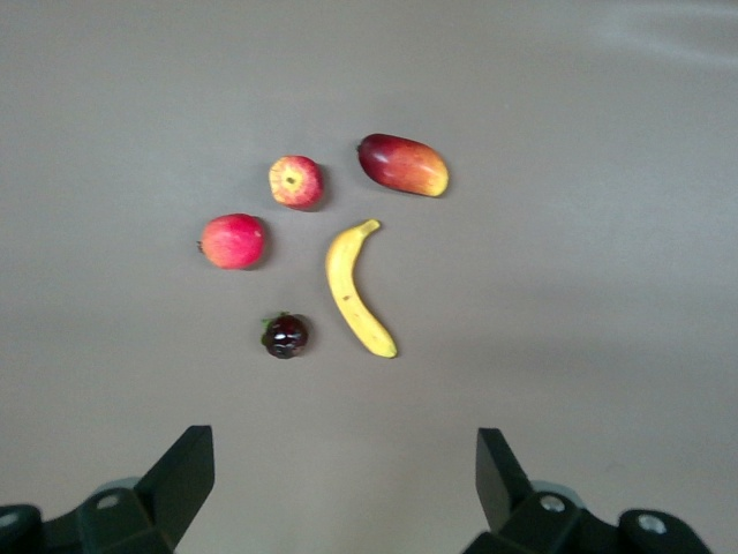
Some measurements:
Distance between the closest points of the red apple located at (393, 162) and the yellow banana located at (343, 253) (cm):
4.7 centimeters
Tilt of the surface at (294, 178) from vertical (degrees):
86°
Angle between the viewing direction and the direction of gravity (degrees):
7°
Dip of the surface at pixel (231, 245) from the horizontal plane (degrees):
17°
